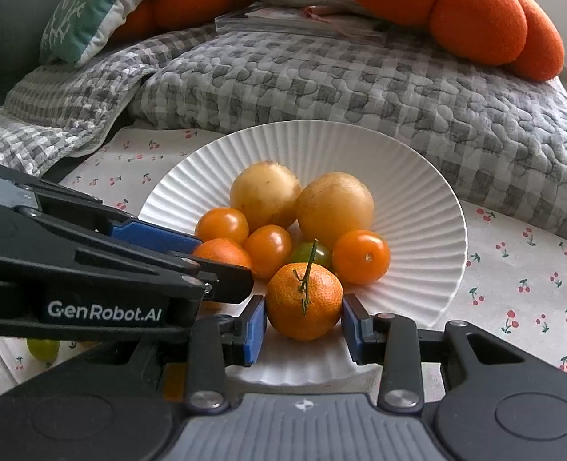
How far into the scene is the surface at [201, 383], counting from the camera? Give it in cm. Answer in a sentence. The surface at [201, 383] lies at roughly 6.3 cm from the camera.
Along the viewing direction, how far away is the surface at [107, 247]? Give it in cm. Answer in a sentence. The range from the camera to the surface at [107, 247] is 9.2 cm.
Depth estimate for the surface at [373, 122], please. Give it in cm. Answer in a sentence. The z-distance from the camera to the surface at [373, 122] is 26.3 cm.
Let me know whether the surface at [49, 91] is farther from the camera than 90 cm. No.
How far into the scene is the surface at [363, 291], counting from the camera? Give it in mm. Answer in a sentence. Measured from the camera, the surface at [363, 291] is 184 mm away.
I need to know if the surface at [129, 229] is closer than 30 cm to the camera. Yes.
